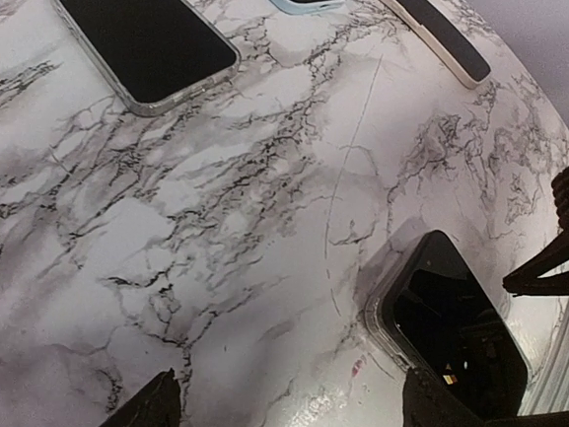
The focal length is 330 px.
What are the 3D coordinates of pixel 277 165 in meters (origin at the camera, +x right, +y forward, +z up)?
(-0.004, 0.179, 0.026)

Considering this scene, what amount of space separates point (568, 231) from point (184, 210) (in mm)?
217

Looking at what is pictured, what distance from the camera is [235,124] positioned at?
17.9cm

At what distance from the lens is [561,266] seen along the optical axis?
0.818 feet

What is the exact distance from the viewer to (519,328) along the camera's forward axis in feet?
0.66

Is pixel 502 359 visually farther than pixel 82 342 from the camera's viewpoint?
Yes

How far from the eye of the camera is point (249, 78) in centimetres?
19.4

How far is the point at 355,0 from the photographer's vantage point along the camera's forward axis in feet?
0.90

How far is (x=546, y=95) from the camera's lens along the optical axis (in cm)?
42.9

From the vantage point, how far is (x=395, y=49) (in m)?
0.26

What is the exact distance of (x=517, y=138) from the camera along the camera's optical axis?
0.952 feet

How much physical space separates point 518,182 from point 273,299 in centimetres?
25.9

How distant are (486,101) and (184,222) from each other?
0.32 metres

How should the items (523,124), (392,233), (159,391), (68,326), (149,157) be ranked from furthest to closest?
(523,124) → (392,233) → (149,157) → (68,326) → (159,391)

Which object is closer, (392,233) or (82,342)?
(82,342)

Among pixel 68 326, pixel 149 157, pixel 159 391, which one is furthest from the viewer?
pixel 149 157

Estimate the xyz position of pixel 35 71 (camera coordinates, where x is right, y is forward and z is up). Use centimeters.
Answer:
(-14.9, 14.9, 8.6)

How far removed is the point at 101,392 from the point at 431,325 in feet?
0.52

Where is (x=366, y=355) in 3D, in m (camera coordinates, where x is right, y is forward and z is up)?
(0.042, 0.157, -0.073)

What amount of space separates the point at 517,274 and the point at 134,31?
0.28 meters

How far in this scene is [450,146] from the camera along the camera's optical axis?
0.777 feet

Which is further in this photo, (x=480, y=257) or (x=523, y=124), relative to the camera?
(x=523, y=124)

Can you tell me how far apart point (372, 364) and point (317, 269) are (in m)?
0.06
